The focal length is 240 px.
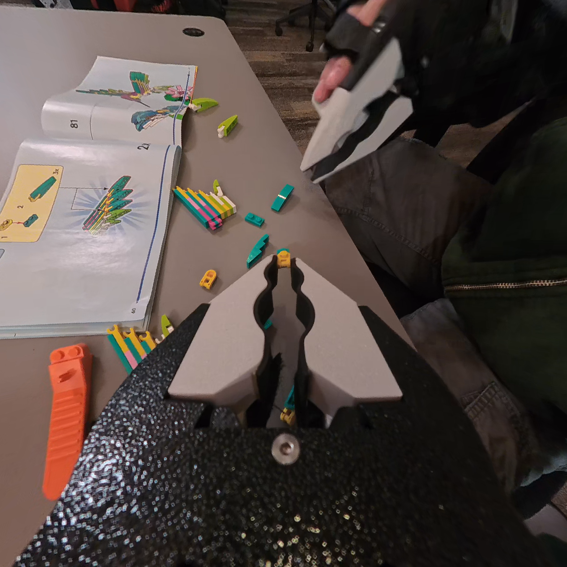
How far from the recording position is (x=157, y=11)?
210.6 cm

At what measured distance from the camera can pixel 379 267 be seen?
1.616ft

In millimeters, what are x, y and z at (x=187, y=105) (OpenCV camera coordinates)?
(-114, -212, 283)

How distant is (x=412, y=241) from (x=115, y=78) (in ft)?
1.587

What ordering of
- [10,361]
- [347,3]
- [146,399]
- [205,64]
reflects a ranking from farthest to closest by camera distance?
[205,64] → [347,3] → [10,361] → [146,399]

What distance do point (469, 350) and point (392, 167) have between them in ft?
0.932

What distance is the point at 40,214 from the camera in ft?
0.621

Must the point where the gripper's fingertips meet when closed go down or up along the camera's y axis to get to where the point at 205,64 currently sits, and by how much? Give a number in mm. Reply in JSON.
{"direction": "up", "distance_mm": 304}

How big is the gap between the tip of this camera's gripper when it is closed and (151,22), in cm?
53.5

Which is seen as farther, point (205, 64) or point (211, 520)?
point (205, 64)

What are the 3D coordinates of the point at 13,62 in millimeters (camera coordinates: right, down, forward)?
(-331, -271, 292)

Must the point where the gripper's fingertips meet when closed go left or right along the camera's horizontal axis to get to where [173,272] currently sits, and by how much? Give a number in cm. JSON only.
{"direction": "left", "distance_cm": 8.5}

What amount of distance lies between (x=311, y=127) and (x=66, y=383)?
1817 millimetres

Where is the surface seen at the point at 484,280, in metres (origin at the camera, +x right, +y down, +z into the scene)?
(0.214, -0.003, 0.254)

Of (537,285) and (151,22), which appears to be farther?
(151,22)

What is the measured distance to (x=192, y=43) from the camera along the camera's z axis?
377mm

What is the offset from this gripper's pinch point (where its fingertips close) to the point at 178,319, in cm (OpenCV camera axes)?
(-7.3, 4.0, 1.3)

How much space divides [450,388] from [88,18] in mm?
723

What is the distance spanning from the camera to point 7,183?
204 millimetres

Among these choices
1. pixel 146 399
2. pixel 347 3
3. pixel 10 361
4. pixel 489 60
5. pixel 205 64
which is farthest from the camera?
pixel 205 64

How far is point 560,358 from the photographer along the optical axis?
0.181 metres

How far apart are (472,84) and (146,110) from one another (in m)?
0.326

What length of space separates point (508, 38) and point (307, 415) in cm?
27.9

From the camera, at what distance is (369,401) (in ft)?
0.208

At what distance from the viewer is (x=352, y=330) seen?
0.084 meters

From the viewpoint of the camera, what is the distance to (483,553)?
3.8 cm
